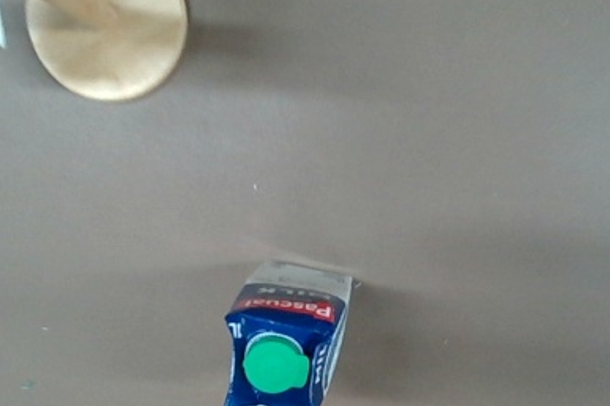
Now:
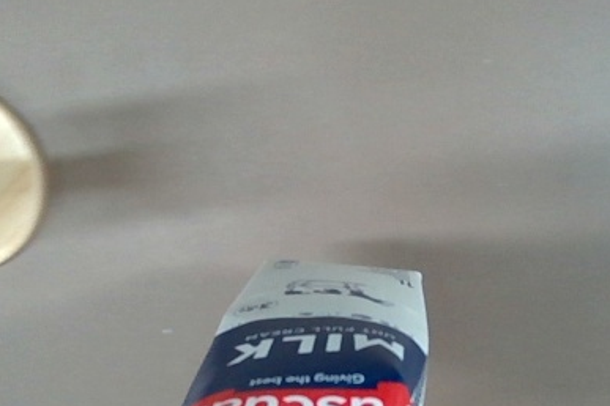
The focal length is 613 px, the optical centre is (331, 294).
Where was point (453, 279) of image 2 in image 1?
[494, 196]
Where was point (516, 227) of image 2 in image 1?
[554, 165]
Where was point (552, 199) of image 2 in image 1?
[588, 149]
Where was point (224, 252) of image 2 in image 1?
[317, 131]
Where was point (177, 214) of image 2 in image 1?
[286, 91]
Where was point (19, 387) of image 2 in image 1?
[120, 207]
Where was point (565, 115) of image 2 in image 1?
out of view
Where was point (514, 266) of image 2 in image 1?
[545, 197]
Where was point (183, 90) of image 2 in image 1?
out of view
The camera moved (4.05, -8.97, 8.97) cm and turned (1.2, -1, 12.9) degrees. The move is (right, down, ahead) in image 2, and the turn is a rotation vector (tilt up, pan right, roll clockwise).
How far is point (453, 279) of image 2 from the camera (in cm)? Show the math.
In image 1: (494, 196)
Lens distortion: small
Corrected for the turn = (494, 196) rotated by (-1.2, 1, -12.9) degrees = (480, 174)
Shift in y = 174 - 279 = -105 px
Pixels from centre = 174 - 294 = -120 px
Depth = (focal length * move down - pixels from centre * move ahead) / shift = (613 * (-8.97) - (-120) * 8.97) / (-105) = (-5498.61 - (-1076.4)) / (-105) = -4422.21 / (-105) = 42.1 cm
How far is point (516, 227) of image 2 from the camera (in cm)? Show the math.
In image 1: (554, 165)
Lens distortion: small
Corrected for the turn = (554, 165) rotated by (-1.2, 1, -12.9) degrees = (532, 130)
Shift in y = 130 - 227 = -97 px
Pixels from centre = 130 - 294 = -164 px
Depth = (focal length * move down - pixels from centre * move ahead) / shift = (613 * (-8.97) - (-164) * 8.97) / (-97) = (-5498.61 - (-1471.08)) / (-97) = -4027.53 / (-97) = 41.5 cm
